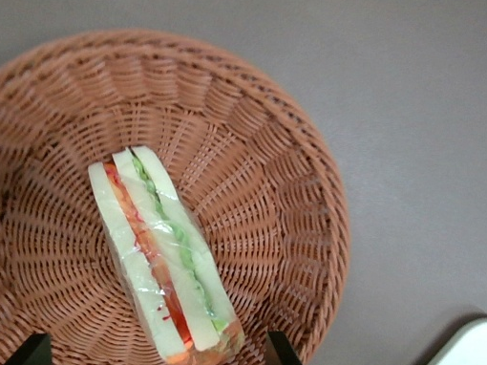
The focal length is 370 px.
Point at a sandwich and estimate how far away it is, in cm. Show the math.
Location: (162, 256)
Edge pixels: (123, 277), (205, 242)
Apparent size = √((205 − 123)² + (277 − 242)²) = 89 px
True size ≈ 4.9 cm
Distance = focal length × true size / apparent size = 370 × 4.9 / 89 = 20.4 cm
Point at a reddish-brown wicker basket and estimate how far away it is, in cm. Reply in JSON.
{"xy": [10, 249], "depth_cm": 28.5}
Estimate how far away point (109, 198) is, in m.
0.233
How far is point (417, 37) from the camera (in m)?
0.282
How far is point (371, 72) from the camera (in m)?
0.285
